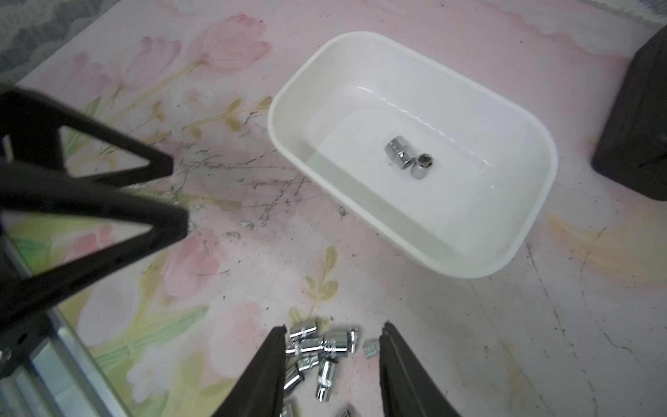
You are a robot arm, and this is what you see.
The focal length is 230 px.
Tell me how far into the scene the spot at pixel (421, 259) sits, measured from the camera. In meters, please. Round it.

Somewhere near 0.18 m.

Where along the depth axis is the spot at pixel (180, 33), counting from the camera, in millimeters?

376 mm.

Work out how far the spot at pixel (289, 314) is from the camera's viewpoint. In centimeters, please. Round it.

Close to 23 cm.

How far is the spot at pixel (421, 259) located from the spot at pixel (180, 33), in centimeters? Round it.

Close to 47 cm.

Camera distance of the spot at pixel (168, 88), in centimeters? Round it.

34 cm, roughly.

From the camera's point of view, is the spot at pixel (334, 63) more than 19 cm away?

Yes.

